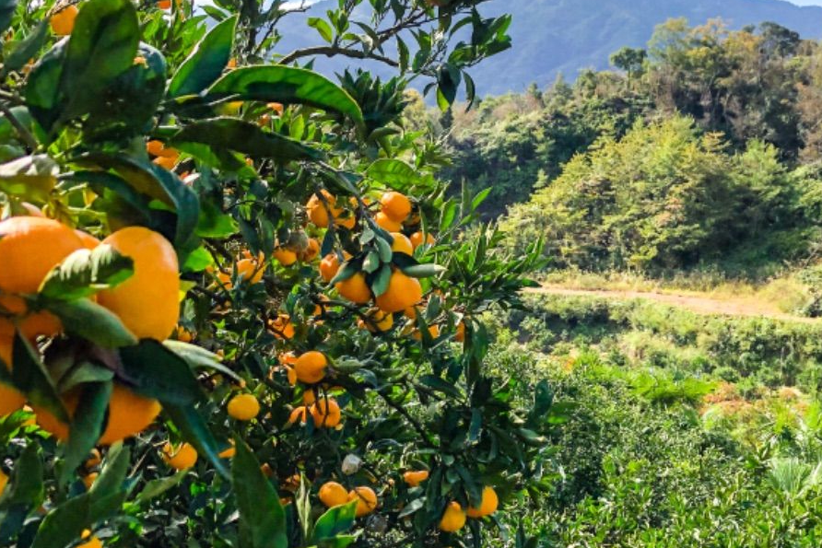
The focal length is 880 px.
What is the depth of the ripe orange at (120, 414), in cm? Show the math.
Edges: (49, 433), (157, 401)
Actual span ≈ 5.3 cm
Apparent span = sqrt((157 - 49)^2 + (433 - 401)^2) = 113 px
Distance from the camera = focal length * actual span / apparent span = 880 * 5.3 / 113 = 41.3 cm
